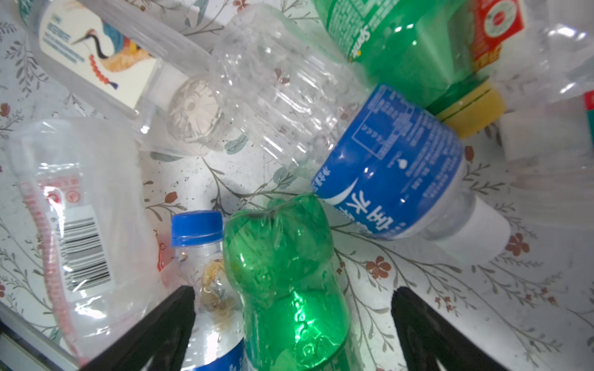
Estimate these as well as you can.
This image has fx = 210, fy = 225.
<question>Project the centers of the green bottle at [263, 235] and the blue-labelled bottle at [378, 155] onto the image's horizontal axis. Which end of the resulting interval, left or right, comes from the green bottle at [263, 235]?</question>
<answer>left</answer>
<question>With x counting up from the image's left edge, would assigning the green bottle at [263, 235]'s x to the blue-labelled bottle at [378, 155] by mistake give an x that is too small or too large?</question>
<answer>too small</answer>
